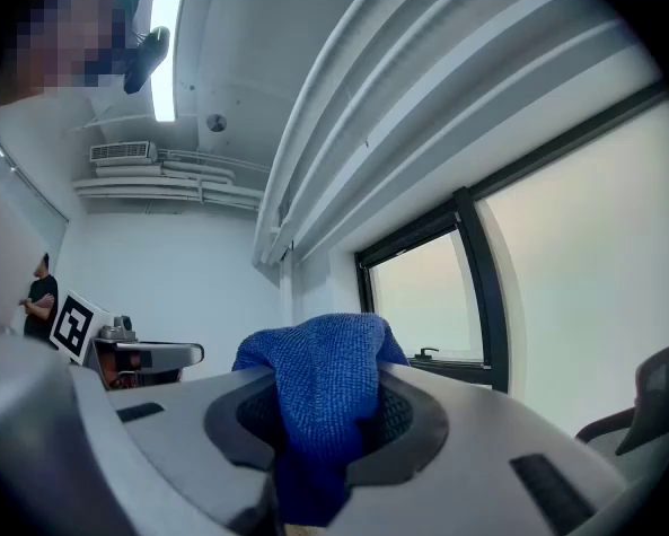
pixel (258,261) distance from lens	79.6 in.
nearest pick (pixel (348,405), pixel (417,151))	Pixel (348,405).
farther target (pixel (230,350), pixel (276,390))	Pixel (230,350).
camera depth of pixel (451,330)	32.7 in.
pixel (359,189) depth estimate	41.7 in.
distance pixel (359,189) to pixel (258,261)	60.4 in.
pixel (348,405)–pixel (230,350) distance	86.8 in.
